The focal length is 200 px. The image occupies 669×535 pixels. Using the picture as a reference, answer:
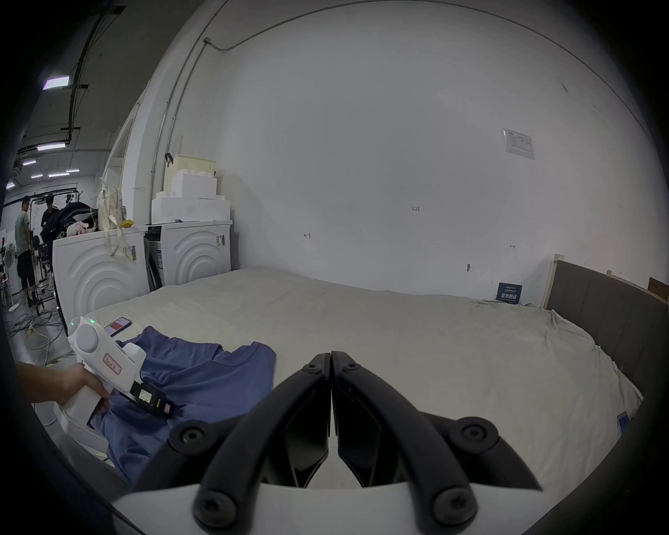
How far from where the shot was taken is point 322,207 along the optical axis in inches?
46.45

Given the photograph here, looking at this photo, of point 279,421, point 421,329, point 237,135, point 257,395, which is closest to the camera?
point 279,421

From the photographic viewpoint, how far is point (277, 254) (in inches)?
53.34

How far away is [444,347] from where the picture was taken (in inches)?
20.38

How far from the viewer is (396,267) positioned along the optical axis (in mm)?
1092

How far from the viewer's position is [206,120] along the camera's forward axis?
1.422 m

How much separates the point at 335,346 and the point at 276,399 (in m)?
0.499

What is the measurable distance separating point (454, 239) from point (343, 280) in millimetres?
700

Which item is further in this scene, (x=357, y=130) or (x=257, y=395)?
(x=357, y=130)

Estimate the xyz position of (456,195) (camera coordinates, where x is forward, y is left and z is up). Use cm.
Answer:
(90.3, -66.4, 39.5)

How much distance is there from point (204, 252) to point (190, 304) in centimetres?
59.1

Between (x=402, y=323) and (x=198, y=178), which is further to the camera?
(x=198, y=178)

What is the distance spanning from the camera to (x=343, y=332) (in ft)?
2.001

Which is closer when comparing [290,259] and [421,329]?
[421,329]

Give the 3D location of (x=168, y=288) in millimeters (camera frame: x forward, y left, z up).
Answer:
(750, 821, -103)

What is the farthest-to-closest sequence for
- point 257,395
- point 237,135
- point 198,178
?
point 237,135 → point 198,178 → point 257,395

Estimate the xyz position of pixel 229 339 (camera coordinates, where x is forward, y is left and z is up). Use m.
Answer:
(0.505, 0.308, -0.208)

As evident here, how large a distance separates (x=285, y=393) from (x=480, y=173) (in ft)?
4.133

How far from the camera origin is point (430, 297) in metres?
0.952

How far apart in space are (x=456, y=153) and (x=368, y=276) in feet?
2.921

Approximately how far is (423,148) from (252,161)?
120.5 cm

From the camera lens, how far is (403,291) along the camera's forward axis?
43.32 inches

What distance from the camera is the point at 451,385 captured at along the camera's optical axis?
0.363 meters
